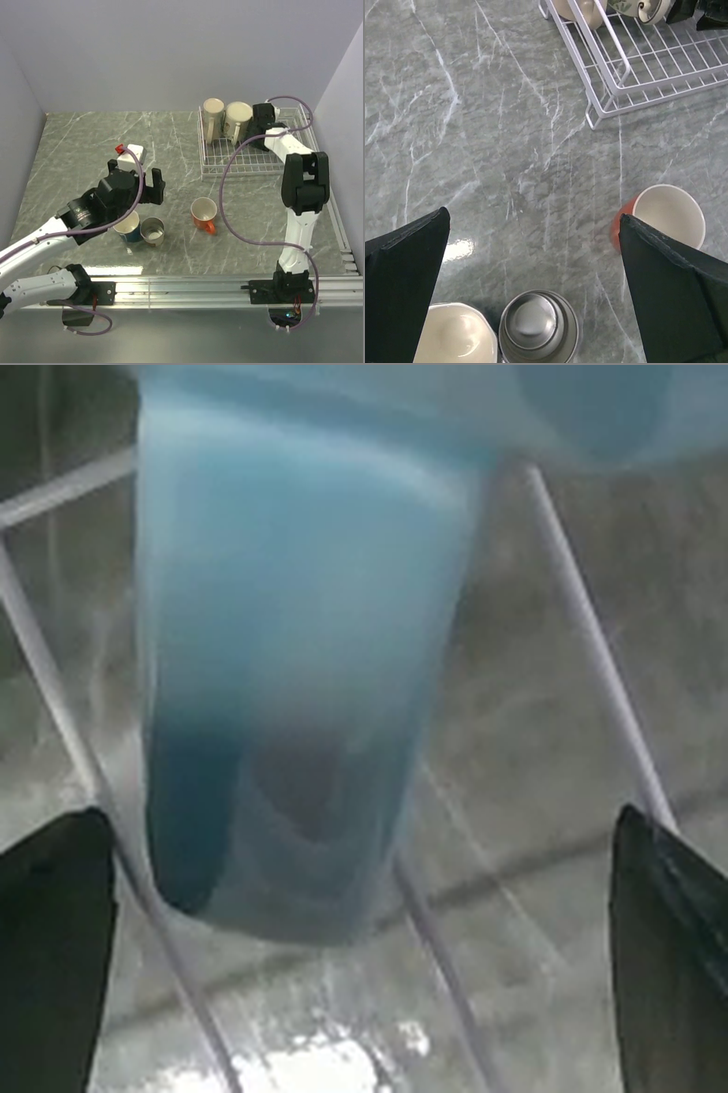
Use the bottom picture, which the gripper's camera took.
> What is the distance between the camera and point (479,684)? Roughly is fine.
0.19 metres
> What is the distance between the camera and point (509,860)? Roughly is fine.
0.19 metres
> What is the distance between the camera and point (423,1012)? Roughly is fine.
0.20 metres
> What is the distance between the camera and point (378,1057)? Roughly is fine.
0.20 metres
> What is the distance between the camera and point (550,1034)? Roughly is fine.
0.20 metres
